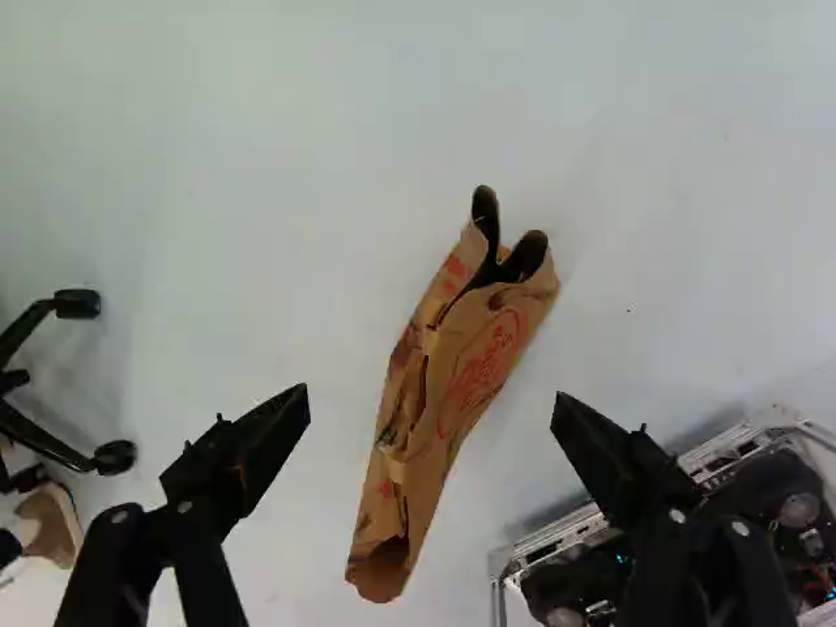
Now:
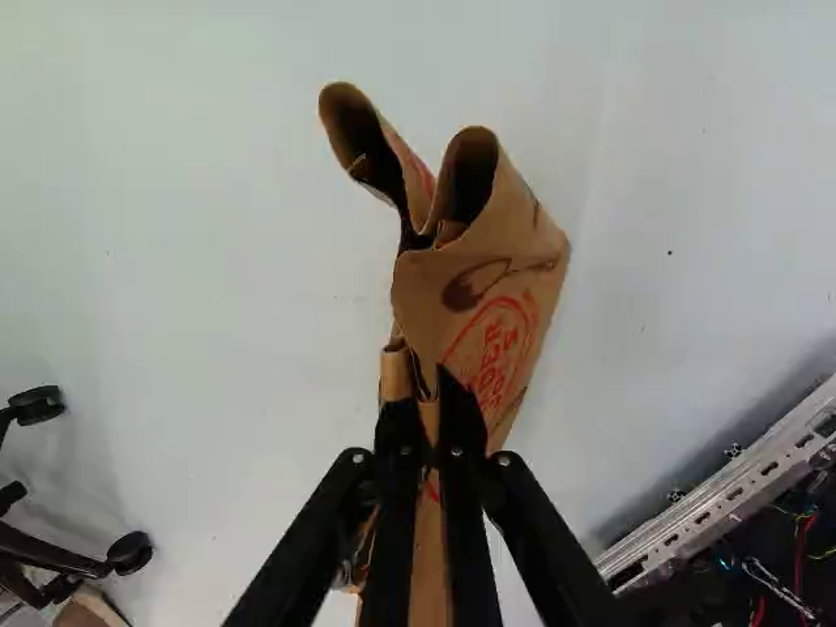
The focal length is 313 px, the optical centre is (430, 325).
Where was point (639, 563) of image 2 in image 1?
[554, 545]
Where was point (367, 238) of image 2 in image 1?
[409, 241]
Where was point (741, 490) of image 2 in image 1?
hidden
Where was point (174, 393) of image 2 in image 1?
[208, 324]
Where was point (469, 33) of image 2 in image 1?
[524, 117]
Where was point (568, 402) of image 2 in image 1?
[530, 407]
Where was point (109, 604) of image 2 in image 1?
[72, 502]
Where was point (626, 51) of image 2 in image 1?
[629, 161]
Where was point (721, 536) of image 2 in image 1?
[621, 533]
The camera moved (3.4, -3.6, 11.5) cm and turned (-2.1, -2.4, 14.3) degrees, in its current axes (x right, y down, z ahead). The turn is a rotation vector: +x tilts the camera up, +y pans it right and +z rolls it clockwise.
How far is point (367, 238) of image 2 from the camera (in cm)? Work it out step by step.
Same point in image 1: (409, 241)
Lens distortion: small
With the camera's turn undone = (409, 241) rotated by (2.1, 2.4, -14.3) degrees = (400, 235)
Shift in x = 400 - 367 = 33 px
Pixels from centre = 400 - 430 = -30 px
Depth = (focal length * move right - pixels from centre * move ahead) / shift = (313 * 3.4 - (-30) * 11.5) / 33 = (1064.2 - (-345)) / 33 = 1409.2 / 33 = 42.7 cm
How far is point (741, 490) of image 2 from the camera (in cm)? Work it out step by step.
Same point in image 1: hidden, so can't triangulate
Estimated depth: about 37.0 cm
